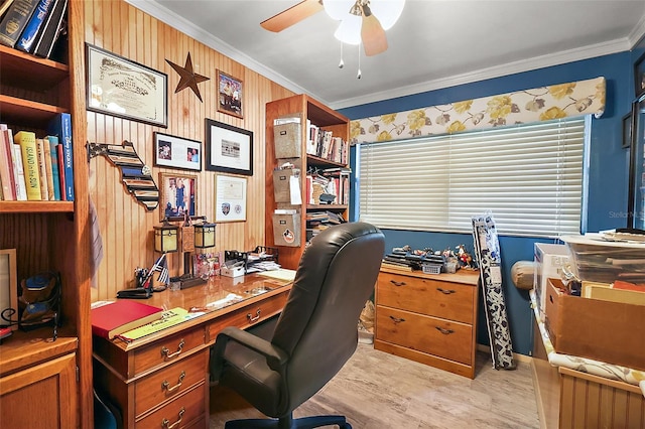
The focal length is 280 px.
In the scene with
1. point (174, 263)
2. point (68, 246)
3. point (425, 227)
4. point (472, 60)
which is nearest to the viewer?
point (68, 246)

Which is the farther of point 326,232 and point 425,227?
point 425,227

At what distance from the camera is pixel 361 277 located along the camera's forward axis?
1.14m

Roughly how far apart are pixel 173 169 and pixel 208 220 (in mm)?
413

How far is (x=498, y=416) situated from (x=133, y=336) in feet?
6.78

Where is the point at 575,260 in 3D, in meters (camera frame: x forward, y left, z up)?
(1.19, -1.07, -0.19)

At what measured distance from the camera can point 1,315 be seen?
3.34 feet

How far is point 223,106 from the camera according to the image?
210cm

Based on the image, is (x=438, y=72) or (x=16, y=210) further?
(x=438, y=72)

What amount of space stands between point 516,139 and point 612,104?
60 centimetres

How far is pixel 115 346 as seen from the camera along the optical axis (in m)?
1.06

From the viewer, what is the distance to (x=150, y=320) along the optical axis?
118 cm

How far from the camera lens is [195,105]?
192 cm

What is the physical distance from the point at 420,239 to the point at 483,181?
78cm

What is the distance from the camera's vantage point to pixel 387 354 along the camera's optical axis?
7.99 ft

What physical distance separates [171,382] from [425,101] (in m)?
2.93

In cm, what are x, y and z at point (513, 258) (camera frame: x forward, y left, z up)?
(242, -165, -38)

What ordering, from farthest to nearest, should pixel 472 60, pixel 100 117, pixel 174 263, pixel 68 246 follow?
1. pixel 472 60
2. pixel 174 263
3. pixel 100 117
4. pixel 68 246

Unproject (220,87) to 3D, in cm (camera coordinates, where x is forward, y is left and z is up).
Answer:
(207, 76, 94)

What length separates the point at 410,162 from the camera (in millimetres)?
2904

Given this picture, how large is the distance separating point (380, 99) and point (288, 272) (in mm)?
2090

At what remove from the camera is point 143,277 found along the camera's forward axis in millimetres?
1604

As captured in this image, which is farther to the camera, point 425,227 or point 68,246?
point 425,227
